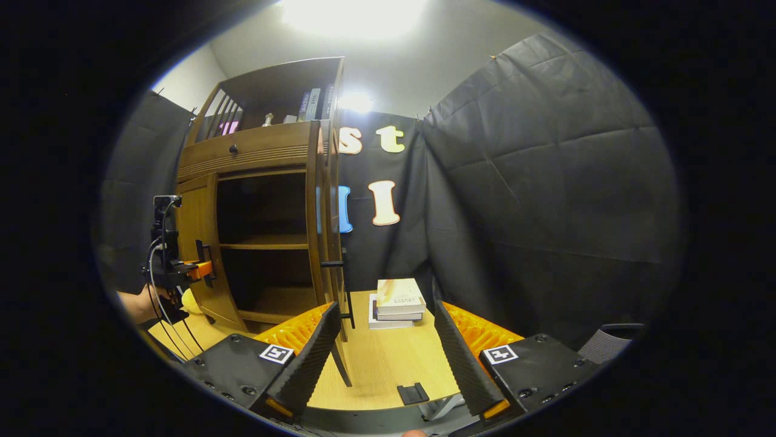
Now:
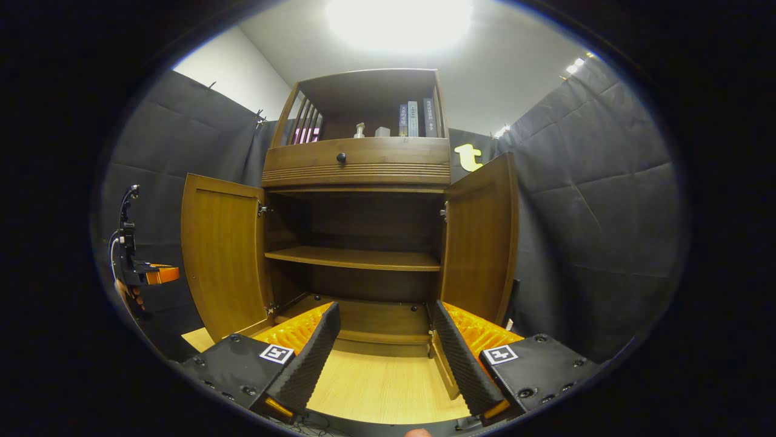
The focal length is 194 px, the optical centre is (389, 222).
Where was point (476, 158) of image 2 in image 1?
[398, 139]
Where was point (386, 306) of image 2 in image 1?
[302, 290]
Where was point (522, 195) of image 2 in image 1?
[441, 173]
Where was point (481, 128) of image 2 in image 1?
[410, 111]
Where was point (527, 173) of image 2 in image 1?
[444, 150]
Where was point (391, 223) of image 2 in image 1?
[297, 208]
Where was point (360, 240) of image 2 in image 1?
[270, 227]
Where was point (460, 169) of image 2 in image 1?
[380, 150]
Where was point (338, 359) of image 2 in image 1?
hidden
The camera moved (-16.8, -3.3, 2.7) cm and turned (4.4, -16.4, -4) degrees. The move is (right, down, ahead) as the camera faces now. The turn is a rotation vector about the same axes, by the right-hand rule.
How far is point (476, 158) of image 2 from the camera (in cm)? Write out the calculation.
Same point in image 1: (398, 139)
Lens distortion: too large to triangulate
Depth by eye ≈ 130.3 cm
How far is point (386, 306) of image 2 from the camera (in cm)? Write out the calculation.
Same point in image 1: (302, 290)
Lens distortion: too large to triangulate
Depth by eye ≈ 75.9 cm
